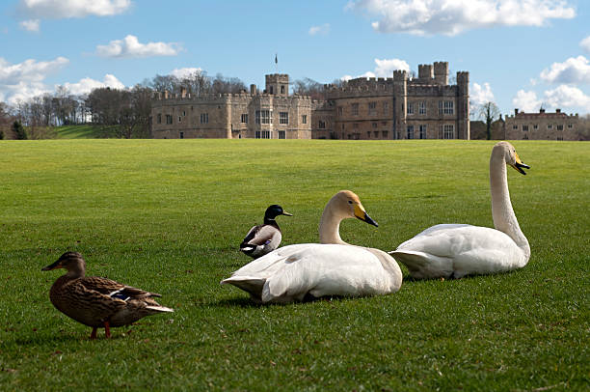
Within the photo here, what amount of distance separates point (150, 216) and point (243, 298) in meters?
14.8

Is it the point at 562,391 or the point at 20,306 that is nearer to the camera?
the point at 562,391

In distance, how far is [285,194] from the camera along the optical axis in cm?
3153

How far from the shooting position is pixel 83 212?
25.2 m

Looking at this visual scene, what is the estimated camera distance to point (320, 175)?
129 ft

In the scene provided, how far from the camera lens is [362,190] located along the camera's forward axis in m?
32.4

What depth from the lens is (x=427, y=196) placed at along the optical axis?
29.3 meters

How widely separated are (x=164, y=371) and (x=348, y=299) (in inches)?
125

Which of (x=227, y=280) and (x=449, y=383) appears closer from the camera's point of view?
(x=449, y=383)

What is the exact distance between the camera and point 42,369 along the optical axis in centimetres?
586

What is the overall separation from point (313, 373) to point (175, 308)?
10.1 ft

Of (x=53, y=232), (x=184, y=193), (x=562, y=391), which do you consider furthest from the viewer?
(x=184, y=193)

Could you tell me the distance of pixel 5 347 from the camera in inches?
261

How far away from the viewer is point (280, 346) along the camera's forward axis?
6.27 meters

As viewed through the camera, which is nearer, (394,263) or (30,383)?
(30,383)

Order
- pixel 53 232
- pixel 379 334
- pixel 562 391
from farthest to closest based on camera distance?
pixel 53 232 > pixel 379 334 > pixel 562 391

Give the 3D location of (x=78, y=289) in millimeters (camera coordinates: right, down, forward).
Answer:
(-2145, 922, 6590)

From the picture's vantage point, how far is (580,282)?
897cm

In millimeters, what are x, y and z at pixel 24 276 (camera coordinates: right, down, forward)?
(-4535, 1350, 11148)

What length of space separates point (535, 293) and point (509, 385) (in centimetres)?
346

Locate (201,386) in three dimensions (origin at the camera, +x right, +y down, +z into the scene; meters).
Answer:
(-0.74, 1.51, 5.26)

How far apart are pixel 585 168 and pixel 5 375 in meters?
41.7

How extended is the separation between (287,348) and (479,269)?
445 centimetres
